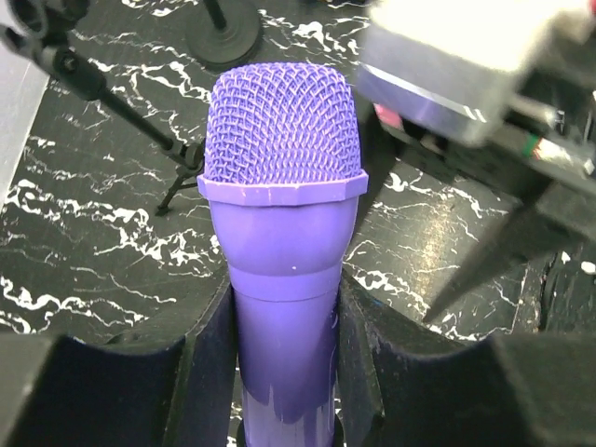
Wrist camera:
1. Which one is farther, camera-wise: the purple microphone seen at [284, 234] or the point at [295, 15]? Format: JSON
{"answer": "point at [295, 15]"}
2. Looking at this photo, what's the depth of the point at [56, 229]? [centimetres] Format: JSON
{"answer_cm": 50.5}
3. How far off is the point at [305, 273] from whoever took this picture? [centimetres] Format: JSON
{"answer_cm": 10.2}
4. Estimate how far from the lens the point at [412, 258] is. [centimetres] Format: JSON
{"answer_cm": 45.9}
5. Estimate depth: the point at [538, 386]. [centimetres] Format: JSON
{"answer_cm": 3.2}
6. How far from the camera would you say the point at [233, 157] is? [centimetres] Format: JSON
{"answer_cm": 9.4}
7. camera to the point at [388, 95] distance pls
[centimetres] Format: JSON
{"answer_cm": 10.3}
